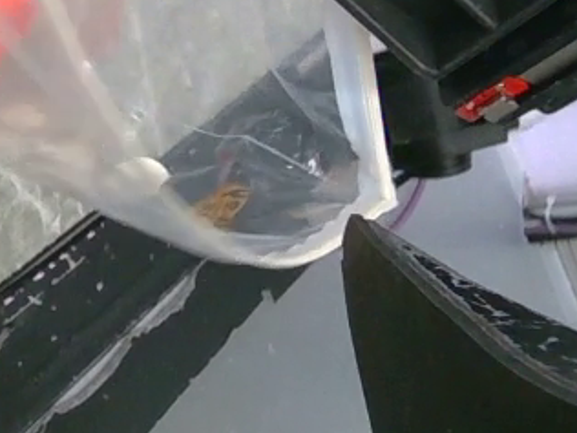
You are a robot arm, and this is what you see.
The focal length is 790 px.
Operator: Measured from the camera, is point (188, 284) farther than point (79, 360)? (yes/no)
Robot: yes
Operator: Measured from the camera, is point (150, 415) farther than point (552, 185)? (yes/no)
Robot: no
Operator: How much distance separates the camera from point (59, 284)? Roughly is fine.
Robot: Looks like 427 millimetres.
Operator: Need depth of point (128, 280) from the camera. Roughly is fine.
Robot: Estimated at 463 millimetres.
